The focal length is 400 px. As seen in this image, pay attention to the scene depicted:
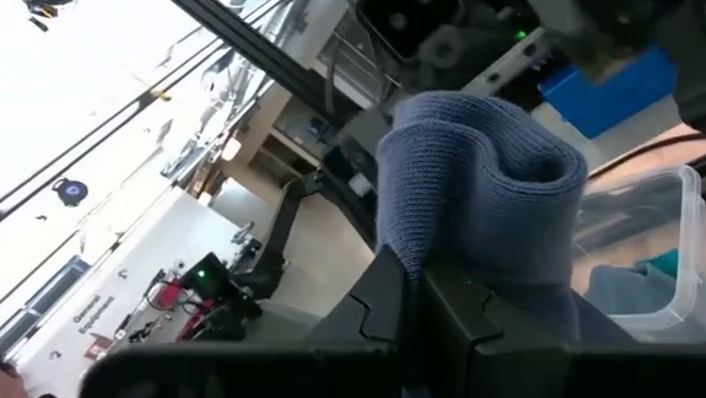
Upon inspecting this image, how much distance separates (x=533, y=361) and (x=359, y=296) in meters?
0.037

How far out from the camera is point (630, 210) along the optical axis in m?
0.536

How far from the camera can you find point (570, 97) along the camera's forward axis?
84.63 inches

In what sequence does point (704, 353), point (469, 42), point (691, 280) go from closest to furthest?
point (704, 353) → point (469, 42) → point (691, 280)

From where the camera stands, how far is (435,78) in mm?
207

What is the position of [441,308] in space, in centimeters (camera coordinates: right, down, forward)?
(1.6, 2.0, 7.2)

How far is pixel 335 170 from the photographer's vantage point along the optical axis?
242 millimetres

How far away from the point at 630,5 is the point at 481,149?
12.0 cm

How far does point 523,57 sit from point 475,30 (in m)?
0.029

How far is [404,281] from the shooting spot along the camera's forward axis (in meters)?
0.082

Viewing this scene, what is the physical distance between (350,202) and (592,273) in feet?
1.349

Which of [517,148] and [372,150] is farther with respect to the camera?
[372,150]

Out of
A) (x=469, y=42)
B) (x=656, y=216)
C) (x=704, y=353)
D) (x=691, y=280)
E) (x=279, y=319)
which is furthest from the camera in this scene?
(x=279, y=319)

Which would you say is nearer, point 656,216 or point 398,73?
point 398,73

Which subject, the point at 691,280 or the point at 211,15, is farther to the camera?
the point at 211,15

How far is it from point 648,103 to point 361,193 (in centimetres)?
241.4

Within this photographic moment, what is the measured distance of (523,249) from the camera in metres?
0.103

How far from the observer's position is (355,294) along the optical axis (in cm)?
7.5

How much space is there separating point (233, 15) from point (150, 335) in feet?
15.597

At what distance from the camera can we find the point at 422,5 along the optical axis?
200mm

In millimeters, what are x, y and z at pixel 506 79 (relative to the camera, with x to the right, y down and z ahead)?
(75, -58, 189)

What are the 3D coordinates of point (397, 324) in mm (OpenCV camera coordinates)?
(7, 20, 64)

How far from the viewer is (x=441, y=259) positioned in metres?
0.093
